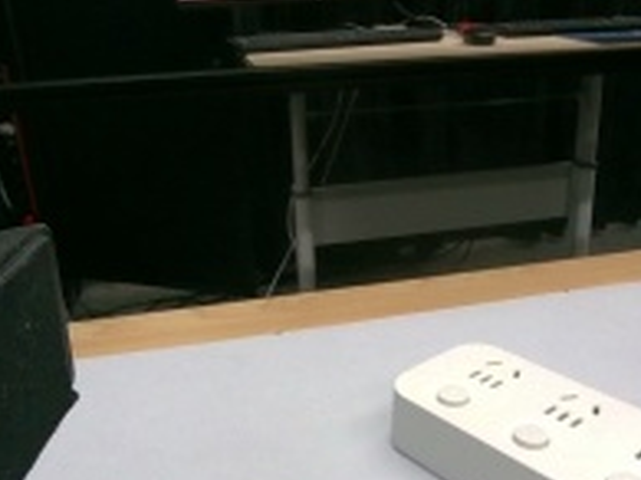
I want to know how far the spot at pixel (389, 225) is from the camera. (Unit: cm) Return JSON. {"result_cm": 200.7}
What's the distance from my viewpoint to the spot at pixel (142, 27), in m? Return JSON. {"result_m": 1.992}
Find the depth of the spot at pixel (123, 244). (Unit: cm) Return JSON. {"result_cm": 218.5}
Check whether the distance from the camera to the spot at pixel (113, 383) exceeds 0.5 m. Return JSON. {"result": false}
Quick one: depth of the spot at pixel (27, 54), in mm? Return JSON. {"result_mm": 2044}
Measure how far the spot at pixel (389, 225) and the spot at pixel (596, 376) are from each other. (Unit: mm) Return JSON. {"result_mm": 1623}
